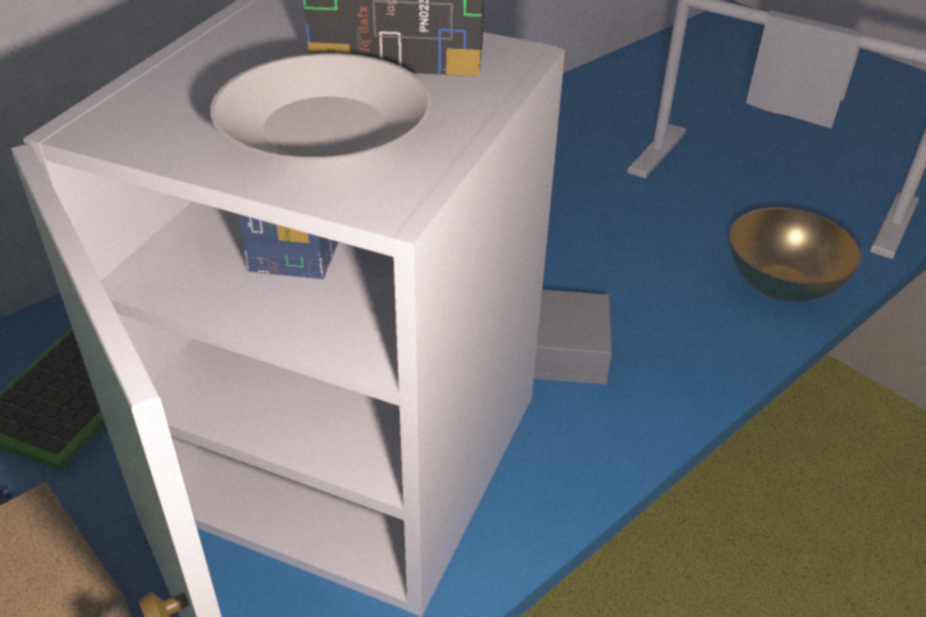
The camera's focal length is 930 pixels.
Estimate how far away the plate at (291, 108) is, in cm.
64.7
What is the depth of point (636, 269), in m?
1.234
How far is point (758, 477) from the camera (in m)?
1.866
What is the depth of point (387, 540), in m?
0.885
